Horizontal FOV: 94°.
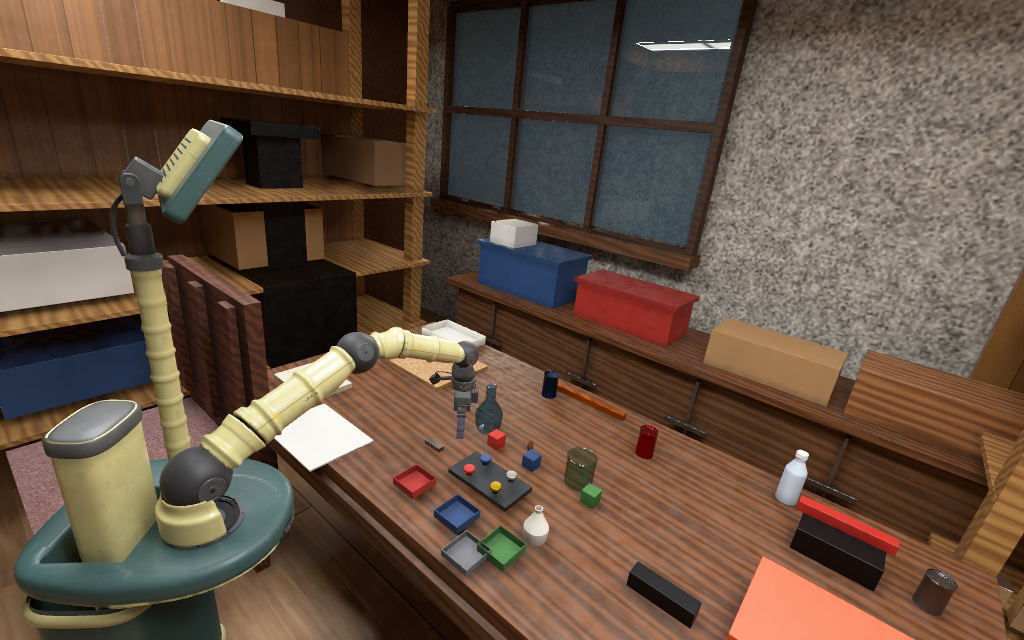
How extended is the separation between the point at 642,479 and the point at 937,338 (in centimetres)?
204.8

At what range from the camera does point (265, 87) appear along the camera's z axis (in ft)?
7.89

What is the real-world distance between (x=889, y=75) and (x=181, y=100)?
3.90 meters

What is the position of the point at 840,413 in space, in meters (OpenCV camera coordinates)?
(1.549, 0.441, 2.260)

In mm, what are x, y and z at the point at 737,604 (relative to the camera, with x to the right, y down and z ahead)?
(604, 762, 1283)

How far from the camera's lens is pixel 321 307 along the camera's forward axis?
302.5cm

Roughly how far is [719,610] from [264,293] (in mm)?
2601

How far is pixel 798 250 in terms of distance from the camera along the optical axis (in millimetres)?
2892

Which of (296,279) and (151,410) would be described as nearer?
(151,410)

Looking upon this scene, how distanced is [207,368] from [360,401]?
642 millimetres

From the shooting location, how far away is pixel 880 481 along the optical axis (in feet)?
7.18

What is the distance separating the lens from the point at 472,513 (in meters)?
1.48

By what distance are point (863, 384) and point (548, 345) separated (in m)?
1.74

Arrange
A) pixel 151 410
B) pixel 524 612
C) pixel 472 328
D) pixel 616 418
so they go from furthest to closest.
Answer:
pixel 472 328, pixel 151 410, pixel 616 418, pixel 524 612

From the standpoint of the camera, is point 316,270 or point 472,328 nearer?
point 316,270

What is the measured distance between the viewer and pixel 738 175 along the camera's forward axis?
3.01 metres

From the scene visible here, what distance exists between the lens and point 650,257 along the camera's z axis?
10.805 ft

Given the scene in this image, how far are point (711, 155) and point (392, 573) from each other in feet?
9.60

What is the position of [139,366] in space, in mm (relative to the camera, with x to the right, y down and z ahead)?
(-1932, 241, 2486)

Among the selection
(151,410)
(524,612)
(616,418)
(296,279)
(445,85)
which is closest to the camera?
(524,612)

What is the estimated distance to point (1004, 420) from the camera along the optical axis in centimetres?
191.1

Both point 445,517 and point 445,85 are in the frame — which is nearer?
point 445,517

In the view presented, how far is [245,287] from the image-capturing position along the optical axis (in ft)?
8.80
